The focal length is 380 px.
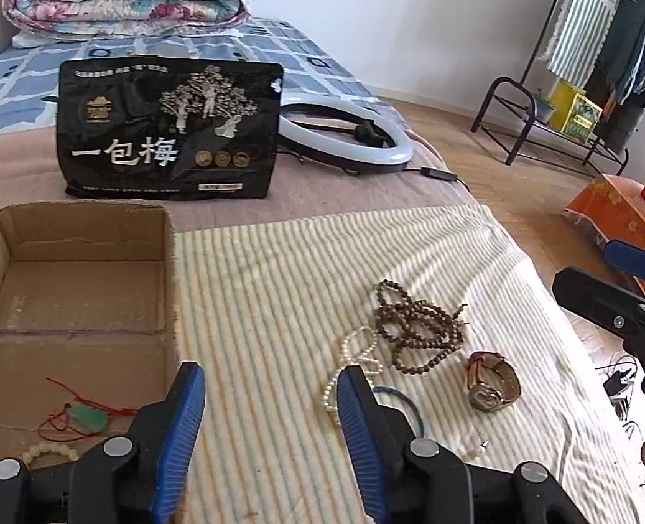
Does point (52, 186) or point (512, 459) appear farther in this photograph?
point (52, 186)

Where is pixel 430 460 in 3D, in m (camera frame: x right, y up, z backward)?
(0.023, -0.039, -0.067)

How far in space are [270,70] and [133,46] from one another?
27.94 inches

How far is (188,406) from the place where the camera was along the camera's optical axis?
8.5 cm

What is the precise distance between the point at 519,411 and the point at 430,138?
60.18 inches

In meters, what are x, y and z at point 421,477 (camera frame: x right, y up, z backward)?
(0.021, -0.041, -0.064)

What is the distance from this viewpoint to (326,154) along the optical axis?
0.500m

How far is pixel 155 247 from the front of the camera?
307mm

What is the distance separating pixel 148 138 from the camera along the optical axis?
1.156ft

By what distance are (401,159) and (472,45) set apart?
1780 millimetres

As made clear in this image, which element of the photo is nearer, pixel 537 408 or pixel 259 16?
pixel 537 408

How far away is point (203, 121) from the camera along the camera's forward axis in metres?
0.365

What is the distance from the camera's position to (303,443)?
0.823ft

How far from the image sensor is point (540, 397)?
0.342m

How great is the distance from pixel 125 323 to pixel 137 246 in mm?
72

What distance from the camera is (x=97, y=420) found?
0.681ft

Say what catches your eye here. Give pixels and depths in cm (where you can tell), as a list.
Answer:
- pearl strand (351, 361)
- pale bead bracelet (53, 449)
- thin dark bangle (404, 407)
- wristwatch (491, 386): 33.6 cm
- brown bead necklace (417, 330)
- striped cloth (267, 271): 35.4 cm

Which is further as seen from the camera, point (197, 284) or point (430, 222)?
point (430, 222)
